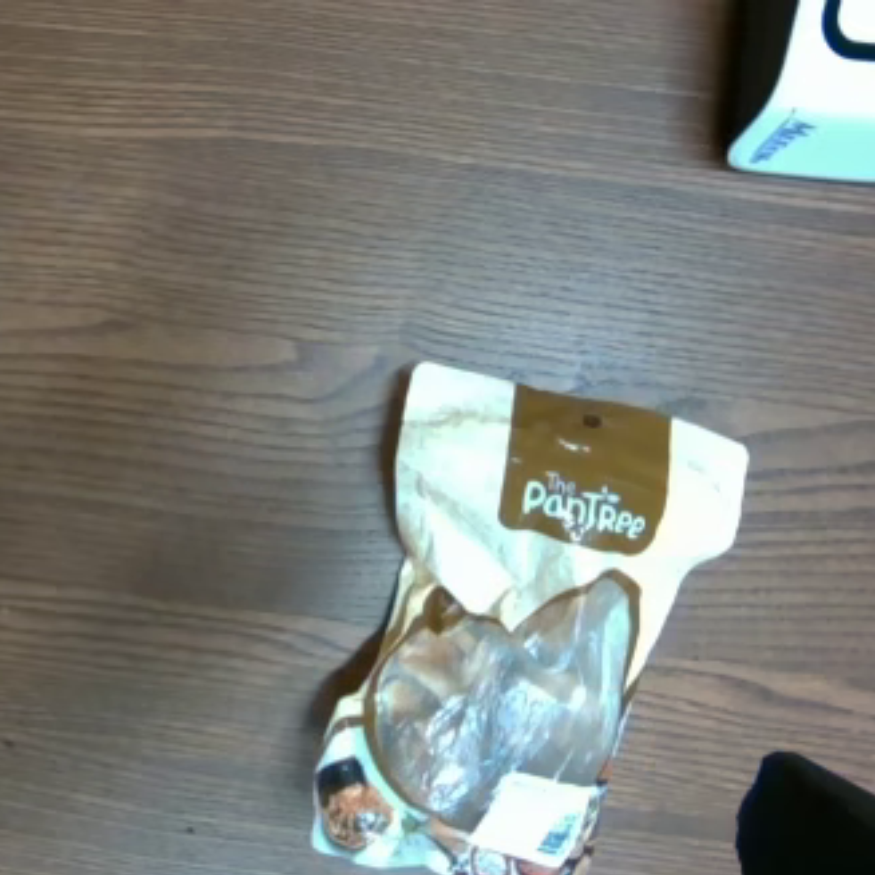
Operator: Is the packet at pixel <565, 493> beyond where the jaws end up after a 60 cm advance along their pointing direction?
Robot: No.
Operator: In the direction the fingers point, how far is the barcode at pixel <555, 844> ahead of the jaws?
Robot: About 19.6 cm.
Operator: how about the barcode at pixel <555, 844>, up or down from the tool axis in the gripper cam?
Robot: Down.
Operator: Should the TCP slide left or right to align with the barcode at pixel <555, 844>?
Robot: Right.
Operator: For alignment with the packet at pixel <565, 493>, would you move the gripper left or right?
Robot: Right.
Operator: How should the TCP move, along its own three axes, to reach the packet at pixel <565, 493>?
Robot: Right 10.0 cm / down 8.7 cm / forward 24.4 cm.
